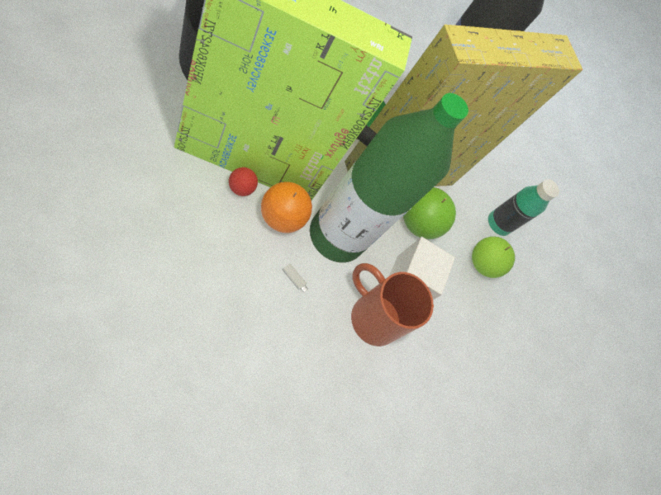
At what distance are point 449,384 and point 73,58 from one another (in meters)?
0.689

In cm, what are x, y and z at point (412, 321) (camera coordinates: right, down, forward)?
(11.0, 9.9, 73.8)

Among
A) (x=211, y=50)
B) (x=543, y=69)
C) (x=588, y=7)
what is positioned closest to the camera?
(x=211, y=50)

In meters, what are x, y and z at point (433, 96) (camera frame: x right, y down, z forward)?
(0.120, -0.175, 0.644)

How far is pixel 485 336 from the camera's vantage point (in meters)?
0.827

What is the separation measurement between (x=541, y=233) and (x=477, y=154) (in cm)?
22.1

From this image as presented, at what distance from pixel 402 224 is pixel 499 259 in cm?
15.2

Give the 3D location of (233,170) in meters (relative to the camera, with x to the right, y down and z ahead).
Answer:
(-0.136, -0.108, 0.776)

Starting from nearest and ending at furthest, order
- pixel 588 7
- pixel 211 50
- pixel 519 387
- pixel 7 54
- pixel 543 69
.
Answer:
pixel 211 50, pixel 543 69, pixel 7 54, pixel 519 387, pixel 588 7

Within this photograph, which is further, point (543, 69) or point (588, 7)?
point (588, 7)

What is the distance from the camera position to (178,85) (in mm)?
805

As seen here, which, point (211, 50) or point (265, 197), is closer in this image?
point (211, 50)

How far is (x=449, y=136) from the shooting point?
1.839ft

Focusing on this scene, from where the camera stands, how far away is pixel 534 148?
103.0 cm

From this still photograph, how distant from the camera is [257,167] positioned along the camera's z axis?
2.479 feet

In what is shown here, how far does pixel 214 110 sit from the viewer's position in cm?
67.3

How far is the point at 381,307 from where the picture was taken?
678mm

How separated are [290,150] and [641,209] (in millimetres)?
753

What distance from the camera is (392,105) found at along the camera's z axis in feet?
2.359

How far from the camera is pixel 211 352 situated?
0.673 meters

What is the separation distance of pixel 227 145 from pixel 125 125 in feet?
0.482

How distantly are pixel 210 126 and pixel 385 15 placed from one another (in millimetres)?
497
